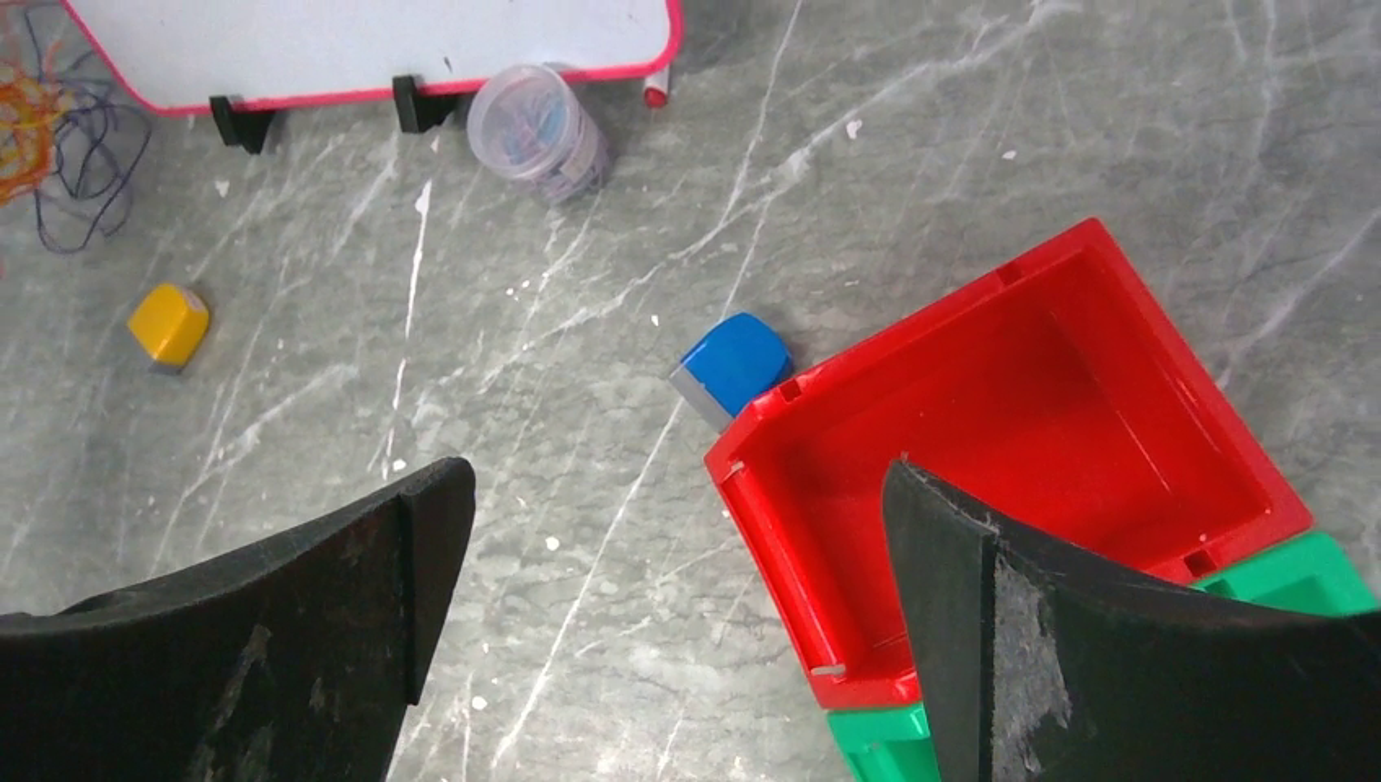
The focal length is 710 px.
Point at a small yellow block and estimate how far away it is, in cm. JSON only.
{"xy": [170, 318], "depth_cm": 46.3}
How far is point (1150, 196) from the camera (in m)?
0.31
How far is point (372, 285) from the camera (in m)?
0.44
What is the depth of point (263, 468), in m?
0.45
